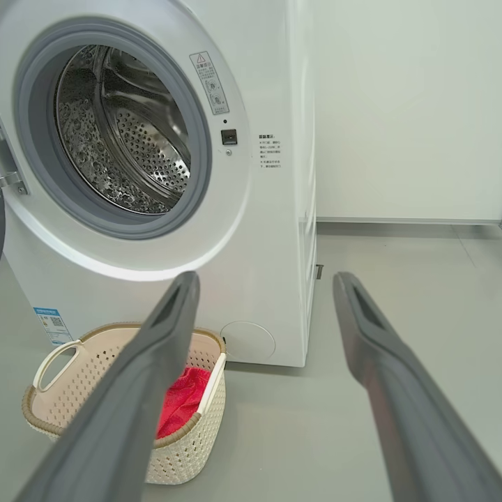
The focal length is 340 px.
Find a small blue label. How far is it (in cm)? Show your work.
Pixel: (49, 316)
Edge pixels: (45, 308), (63, 343)
Span in pixels = √((63 - 45)² + (343 - 308)²) = 39 px
Physical span ≈ 9.0 cm
Distance from the camera = focal length × physical span / span in pixels = 340 × 9.0 / 39 = 78.5 cm
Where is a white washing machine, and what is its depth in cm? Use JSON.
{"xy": [99, 130], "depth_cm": 88.9}
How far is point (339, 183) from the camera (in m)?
1.068
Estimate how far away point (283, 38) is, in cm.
39.7
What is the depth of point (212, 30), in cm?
40.5
